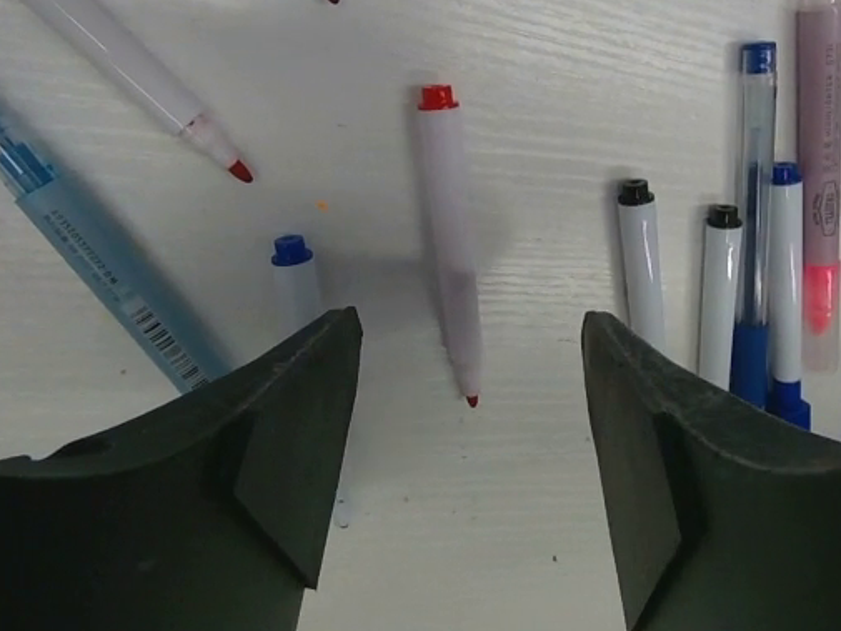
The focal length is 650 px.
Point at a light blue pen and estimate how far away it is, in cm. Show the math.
Position in the image: (89, 242)
Endpoints: (61, 253), (103, 216)
Span in the image = sqrt((103 - 61)^2 + (253 - 216)^2) = 56 px
Actual span ≈ 1.1 cm
Depth = focal length * actual span / span in the image = 650 * 1.1 / 56 = 12.8 cm
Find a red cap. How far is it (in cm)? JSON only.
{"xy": [437, 97], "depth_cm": 15.3}
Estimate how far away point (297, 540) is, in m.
0.104
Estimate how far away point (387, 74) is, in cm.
15.1
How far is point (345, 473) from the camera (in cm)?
18.0
